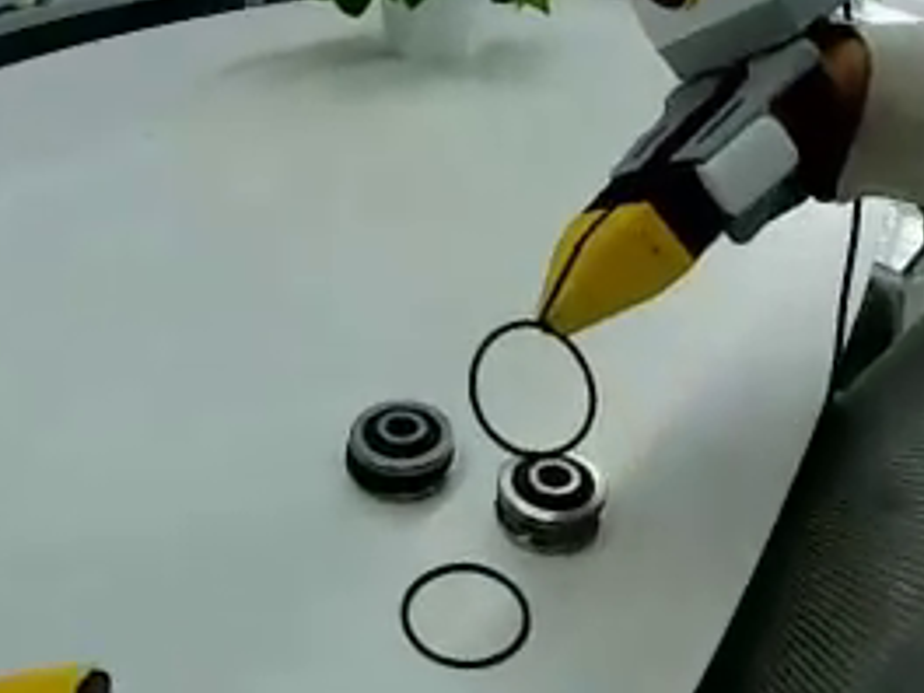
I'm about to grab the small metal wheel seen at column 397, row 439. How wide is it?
1.6 in.
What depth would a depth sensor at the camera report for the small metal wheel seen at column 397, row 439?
11.2 in.
